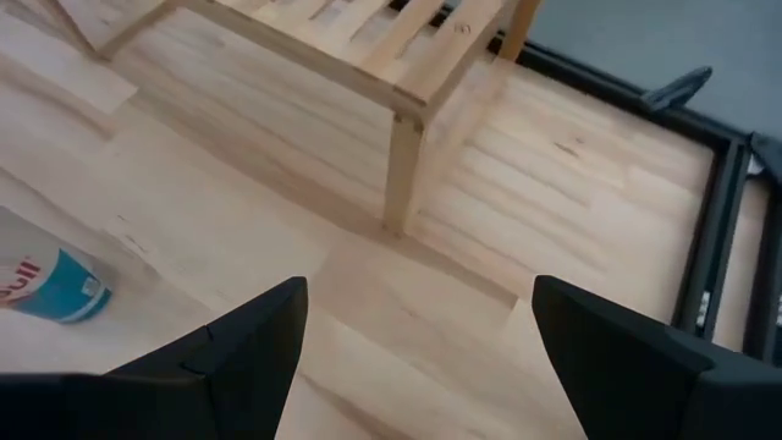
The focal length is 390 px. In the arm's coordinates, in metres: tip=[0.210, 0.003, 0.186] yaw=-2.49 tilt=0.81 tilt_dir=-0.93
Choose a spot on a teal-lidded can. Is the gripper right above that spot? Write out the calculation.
Teal-lidded can: at (53, 287)
Spot straight below the gripper: (397, 367)
Gap right in the picture ~ -0.221 m
Gap up in the picture ~ 0.039 m
Picture right, in the arm's axes = (cos(yaw), sin(yaw)) = (cos(-2.49), sin(-2.49)) = (-0.795, -0.606)
Picture up, in the arm's axes = (-sin(yaw), cos(yaw)) = (0.606, -0.795)
Move = gap right * picture right + gap up * picture up = -0.221 * (-0.795, -0.606) + 0.039 * (0.606, -0.795) = (0.199, 0.103) m
Target = tip + move = (0.210, 0.003) + (0.199, 0.103) = (0.409, 0.106) m
Distance to move = sqrt(0.199**2 + 0.103**2) = 0.224 m
Lined up (within 0.02 m)? 0.224 >= 0.02, so no
